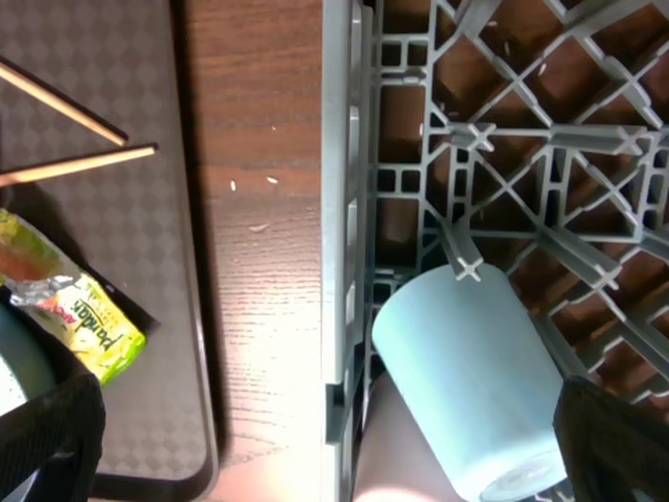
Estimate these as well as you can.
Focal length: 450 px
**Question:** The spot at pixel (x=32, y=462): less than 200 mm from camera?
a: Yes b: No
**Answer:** a

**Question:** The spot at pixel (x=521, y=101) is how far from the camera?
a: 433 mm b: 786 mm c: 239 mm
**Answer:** c

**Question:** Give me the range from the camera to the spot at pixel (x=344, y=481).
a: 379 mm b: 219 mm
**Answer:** b

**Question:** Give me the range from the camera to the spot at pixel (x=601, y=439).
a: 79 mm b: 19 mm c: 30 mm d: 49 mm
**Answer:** a

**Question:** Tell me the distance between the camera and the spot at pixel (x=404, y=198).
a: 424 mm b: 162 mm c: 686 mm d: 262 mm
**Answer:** d

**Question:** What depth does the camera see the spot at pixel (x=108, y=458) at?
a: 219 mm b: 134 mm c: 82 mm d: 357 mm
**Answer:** d

